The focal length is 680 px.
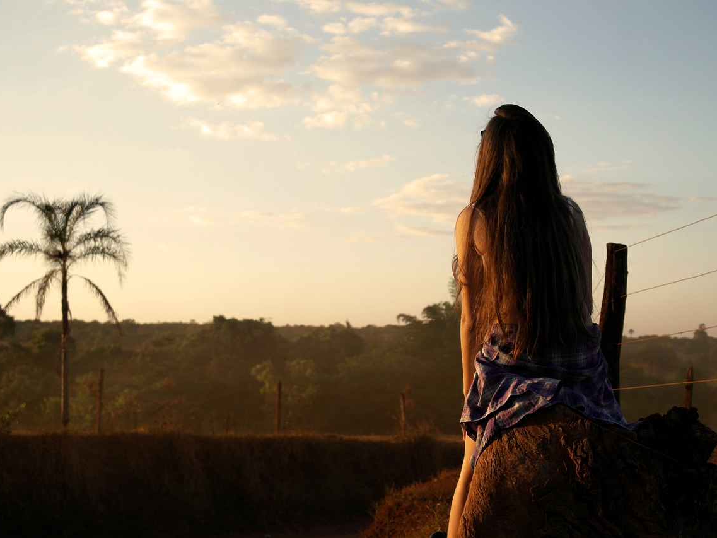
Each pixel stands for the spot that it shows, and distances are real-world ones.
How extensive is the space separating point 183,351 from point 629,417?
26.4 meters

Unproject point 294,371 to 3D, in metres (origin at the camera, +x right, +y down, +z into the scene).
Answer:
(-3.96, 6.40, 42.42)

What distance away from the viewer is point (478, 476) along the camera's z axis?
2.32 metres

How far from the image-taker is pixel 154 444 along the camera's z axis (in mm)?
15952

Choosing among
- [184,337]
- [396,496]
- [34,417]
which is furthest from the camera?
[184,337]

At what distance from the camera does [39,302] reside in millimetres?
15168

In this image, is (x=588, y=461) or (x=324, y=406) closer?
(x=588, y=461)

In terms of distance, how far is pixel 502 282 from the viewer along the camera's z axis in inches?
88.8

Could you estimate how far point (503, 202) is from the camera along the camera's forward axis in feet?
7.44

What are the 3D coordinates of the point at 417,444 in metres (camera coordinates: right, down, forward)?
(1.60, 4.79, 18.63)

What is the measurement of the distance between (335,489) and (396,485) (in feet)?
5.26

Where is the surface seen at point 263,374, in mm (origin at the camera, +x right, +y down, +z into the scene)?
(-5382, 6033, 38786)

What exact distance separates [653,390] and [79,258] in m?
30.8

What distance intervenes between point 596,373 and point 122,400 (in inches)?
1249

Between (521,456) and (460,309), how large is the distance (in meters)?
0.61

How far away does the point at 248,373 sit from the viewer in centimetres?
4187

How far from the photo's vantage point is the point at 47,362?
32.7 metres

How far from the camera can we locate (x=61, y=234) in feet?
51.3

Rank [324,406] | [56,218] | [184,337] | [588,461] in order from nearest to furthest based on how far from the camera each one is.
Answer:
[588,461], [56,218], [324,406], [184,337]

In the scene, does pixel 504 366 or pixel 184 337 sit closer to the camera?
pixel 504 366

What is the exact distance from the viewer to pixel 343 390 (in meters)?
40.6

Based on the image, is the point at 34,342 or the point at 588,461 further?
the point at 34,342

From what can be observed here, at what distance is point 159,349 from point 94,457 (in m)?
29.3
